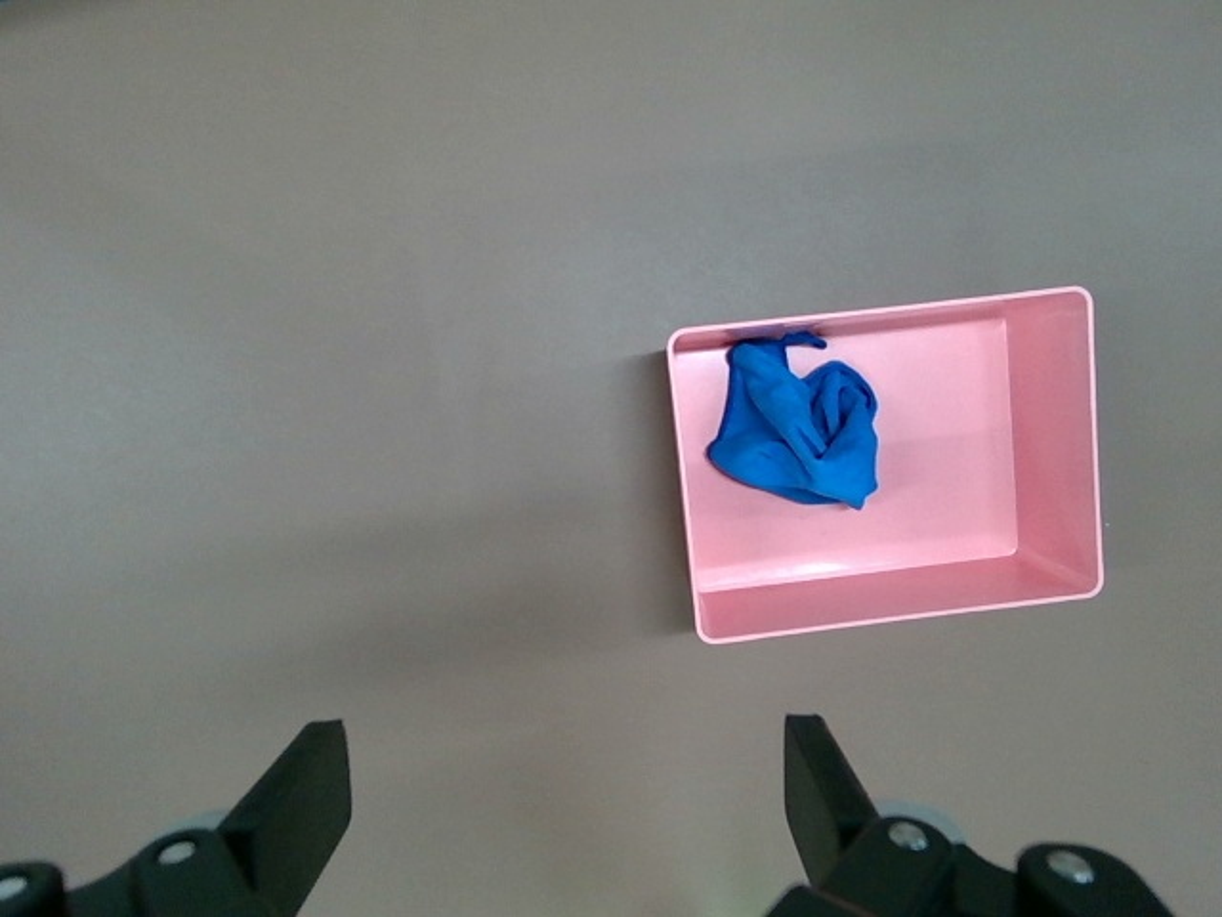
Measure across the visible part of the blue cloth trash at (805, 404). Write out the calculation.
Physical size ≈ 14.1 cm
Opposite edges: (786, 497), (820, 339)
Apparent size = √((820 − 786)² + (497 − 339)²) = 162 px
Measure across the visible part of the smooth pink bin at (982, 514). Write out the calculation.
Physical size ≈ 32.9 cm
Opposite edges: (683, 487), (1095, 443)
Apparent size = √((1095 − 683)² + (487 − 443)²) = 414 px
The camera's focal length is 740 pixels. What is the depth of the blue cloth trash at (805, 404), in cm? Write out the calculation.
Distance = focal length × physical size ÷ apparent size = 740 × 14.1 ÷ 162 = 64.4 cm
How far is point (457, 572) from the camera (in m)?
0.658
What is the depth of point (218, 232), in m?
0.620
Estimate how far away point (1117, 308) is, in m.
0.646
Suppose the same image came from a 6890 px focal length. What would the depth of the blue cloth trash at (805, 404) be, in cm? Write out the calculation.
Distance = focal length × physical size ÷ apparent size = 6890 × 14.1 ÷ 162 = 599.7 cm
